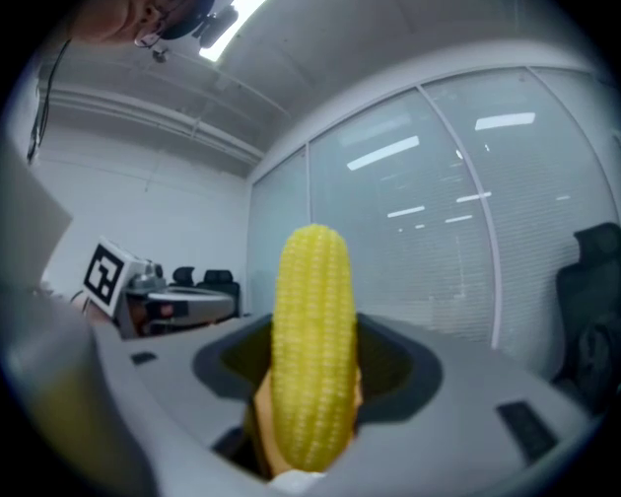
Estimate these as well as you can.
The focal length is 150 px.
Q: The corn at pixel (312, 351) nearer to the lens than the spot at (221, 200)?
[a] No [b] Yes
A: [b]
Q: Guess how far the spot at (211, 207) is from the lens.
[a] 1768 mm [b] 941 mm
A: [a]
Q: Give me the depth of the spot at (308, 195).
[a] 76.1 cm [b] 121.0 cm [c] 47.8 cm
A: [b]
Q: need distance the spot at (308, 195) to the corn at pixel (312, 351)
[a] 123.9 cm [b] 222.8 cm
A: [a]
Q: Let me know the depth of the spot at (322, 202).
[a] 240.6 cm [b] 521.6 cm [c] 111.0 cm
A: [c]
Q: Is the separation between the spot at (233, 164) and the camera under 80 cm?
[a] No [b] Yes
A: [a]
